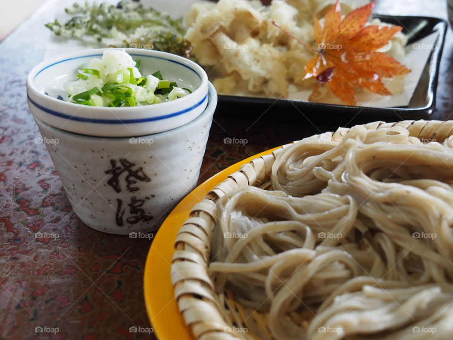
**What depth would a depth sensor at the camera report for the white ceramic cup near (130,173)? Roughly is fine.**
0.29 m

